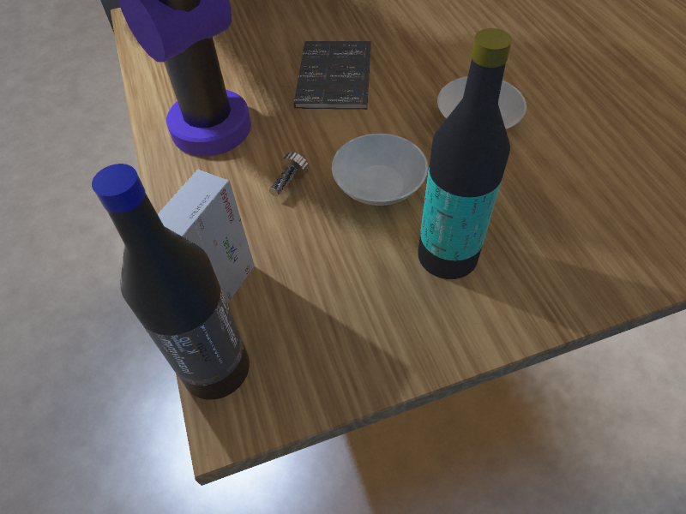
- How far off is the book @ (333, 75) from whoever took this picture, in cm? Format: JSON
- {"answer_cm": 89.2}
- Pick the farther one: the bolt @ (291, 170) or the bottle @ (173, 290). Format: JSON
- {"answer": "bolt"}
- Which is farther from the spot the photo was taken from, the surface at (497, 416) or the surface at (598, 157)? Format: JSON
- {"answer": "surface at (497, 416)"}
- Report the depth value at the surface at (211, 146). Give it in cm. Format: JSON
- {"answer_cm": 78.8}
